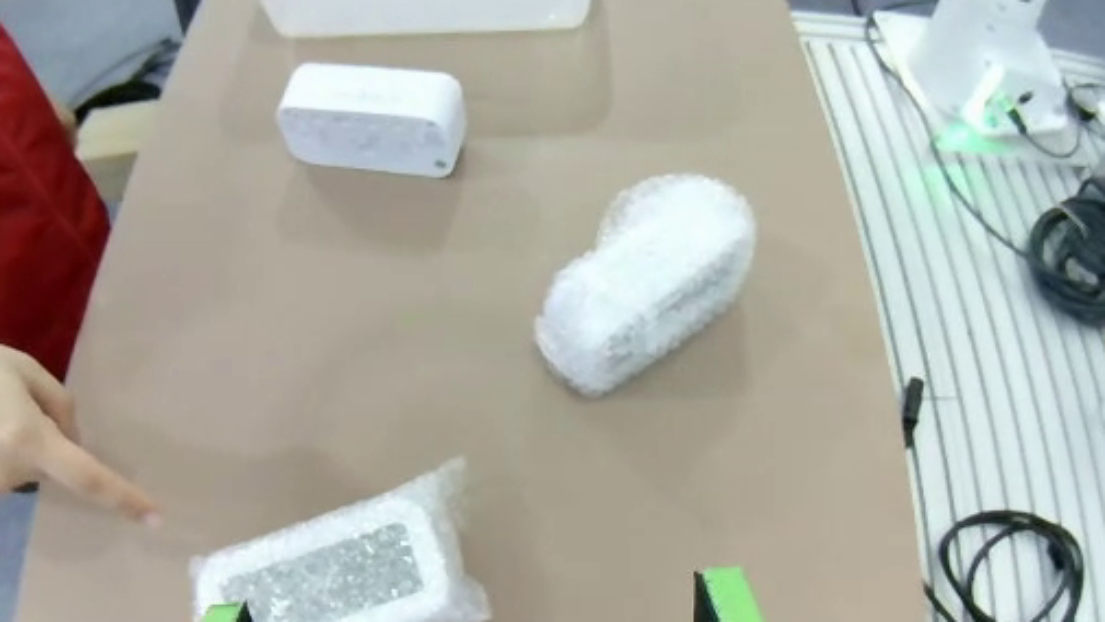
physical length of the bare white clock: 0.139 meters.
